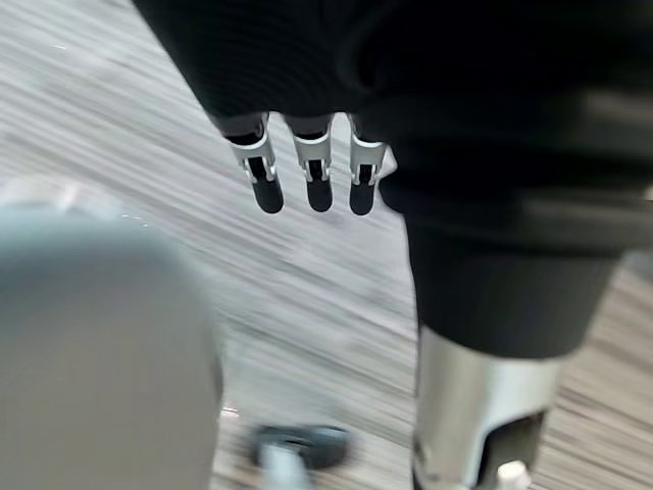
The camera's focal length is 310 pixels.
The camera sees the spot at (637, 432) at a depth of 23.0 inches.
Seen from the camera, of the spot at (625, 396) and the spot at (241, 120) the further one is the spot at (625, 396).
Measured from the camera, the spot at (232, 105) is 3.2 inches away.
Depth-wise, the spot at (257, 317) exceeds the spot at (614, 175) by 17.6 inches.
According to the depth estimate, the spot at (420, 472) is 2.8 inches from the camera.
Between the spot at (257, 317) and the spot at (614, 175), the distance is 19.3 inches.
